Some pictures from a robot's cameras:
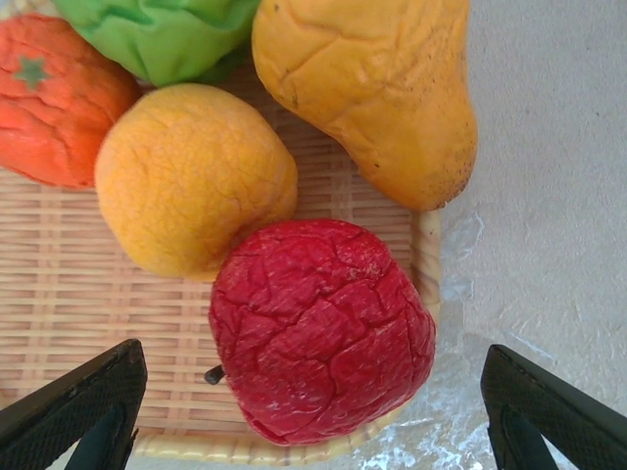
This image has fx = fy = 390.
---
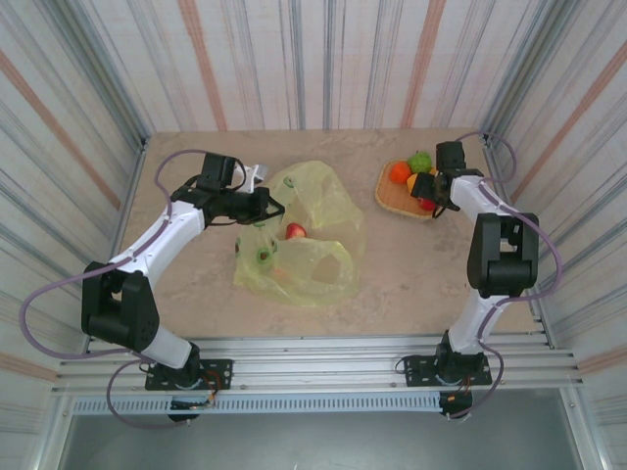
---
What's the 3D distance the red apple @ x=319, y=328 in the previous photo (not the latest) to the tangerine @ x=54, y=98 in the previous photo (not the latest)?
I'd say 11.1 cm.
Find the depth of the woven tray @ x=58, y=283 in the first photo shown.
The woven tray @ x=58, y=283 in the first photo shown sits about 16.6 cm away.
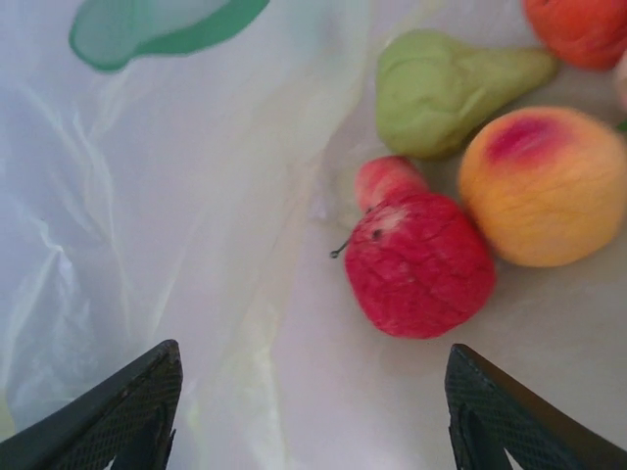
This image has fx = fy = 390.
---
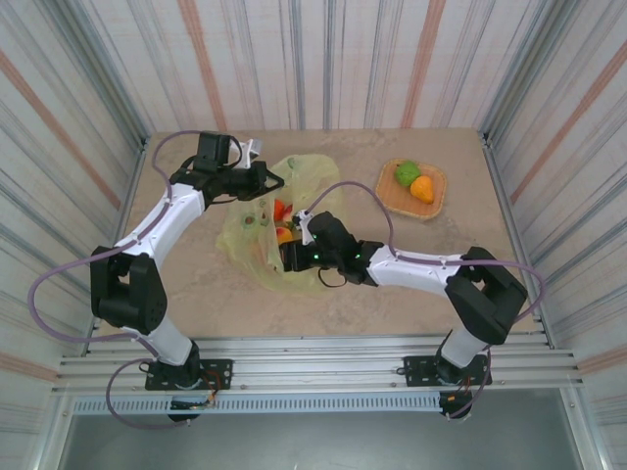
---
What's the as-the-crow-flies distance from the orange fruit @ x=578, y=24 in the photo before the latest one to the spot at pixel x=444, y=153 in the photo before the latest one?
roughly 7.7 cm
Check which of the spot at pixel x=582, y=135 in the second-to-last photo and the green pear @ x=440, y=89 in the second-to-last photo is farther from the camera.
The green pear @ x=440, y=89 in the second-to-last photo is the farther one.
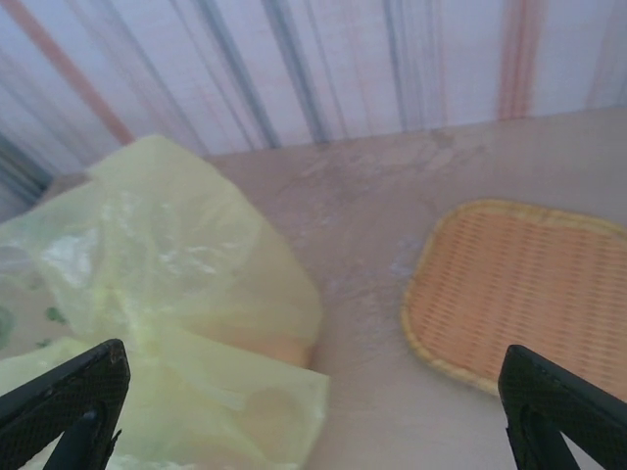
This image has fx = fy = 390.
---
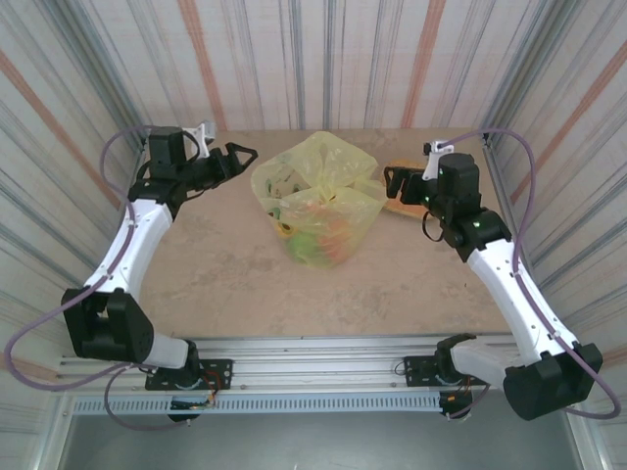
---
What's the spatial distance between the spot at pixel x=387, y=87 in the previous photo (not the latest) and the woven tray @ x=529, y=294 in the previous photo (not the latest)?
30.8 cm
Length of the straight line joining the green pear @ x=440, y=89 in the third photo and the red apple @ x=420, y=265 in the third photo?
Just about 8.5 cm.
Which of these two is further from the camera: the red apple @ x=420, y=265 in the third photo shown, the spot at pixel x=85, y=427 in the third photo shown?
My answer is the red apple @ x=420, y=265 in the third photo shown.
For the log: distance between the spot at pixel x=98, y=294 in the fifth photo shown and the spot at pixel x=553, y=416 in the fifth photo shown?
Roughly 25.5 cm.
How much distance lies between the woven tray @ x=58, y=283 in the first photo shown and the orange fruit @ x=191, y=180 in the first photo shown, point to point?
approx 10.7 cm
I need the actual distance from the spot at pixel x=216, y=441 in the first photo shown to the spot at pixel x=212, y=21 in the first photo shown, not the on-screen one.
About 14.3 cm.
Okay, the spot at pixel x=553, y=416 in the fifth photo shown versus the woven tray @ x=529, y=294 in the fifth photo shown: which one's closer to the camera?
The spot at pixel x=553, y=416 in the fifth photo shown is nearer the lens.
